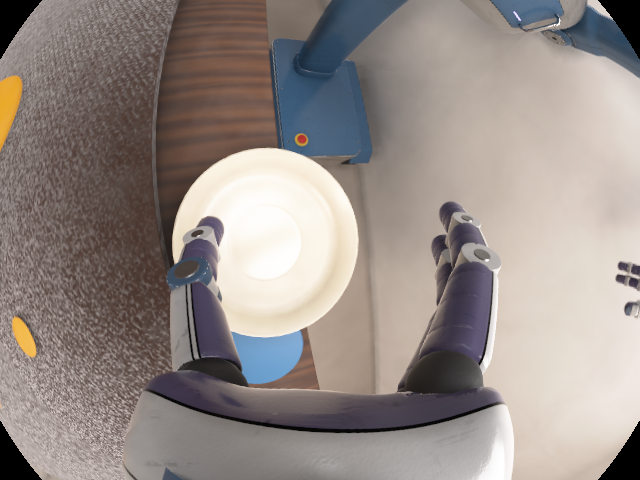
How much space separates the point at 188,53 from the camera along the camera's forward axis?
0.17 meters

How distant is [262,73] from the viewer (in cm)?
20.9

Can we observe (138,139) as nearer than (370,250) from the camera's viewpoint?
Yes

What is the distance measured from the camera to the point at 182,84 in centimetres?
17.4

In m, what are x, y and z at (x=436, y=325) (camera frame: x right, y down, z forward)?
(0.030, 0.022, 0.049)

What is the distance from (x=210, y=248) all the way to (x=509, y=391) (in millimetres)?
941

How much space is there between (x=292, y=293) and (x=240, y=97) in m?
0.23

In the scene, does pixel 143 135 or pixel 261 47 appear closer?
pixel 143 135

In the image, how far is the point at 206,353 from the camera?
0.161ft

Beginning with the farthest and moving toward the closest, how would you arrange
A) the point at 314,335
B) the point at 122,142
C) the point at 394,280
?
1. the point at 314,335
2. the point at 394,280
3. the point at 122,142

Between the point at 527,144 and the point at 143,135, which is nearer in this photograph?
the point at 143,135

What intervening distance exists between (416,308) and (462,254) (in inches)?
37.34

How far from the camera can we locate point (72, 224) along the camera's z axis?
115mm

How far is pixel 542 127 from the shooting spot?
294 mm

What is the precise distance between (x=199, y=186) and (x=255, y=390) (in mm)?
178

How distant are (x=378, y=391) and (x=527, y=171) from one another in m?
1.57

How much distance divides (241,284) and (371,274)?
41.20 inches

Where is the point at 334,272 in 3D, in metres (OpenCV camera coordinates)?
(0.016, 0.035, 0.239)

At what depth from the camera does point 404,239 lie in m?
0.90

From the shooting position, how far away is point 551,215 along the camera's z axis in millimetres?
333

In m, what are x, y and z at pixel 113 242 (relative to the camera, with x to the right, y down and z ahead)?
(-0.186, 0.002, 0.138)

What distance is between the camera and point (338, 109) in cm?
75.7

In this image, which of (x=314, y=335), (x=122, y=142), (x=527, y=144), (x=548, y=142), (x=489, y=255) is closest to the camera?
(x=489, y=255)
